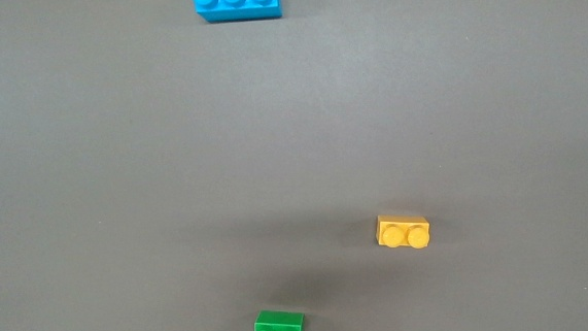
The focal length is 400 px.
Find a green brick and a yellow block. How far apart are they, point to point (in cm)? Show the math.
Green brick: pixel (275, 327), depth ≈ 53.2 cm
Yellow block: pixel (396, 230), depth ≈ 49.4 cm
Difference in the image plane ≈ 20.3 cm
Depth difference = 53.2 - 49.4 = 3.8 cm
Distance = sqrt(difference in the image plane^2 + depth difference^2) = sqrt(20.3^2 + 3.8^2) = 20.7 cm
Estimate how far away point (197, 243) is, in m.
0.543
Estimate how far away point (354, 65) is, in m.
0.493
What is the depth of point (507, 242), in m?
0.544
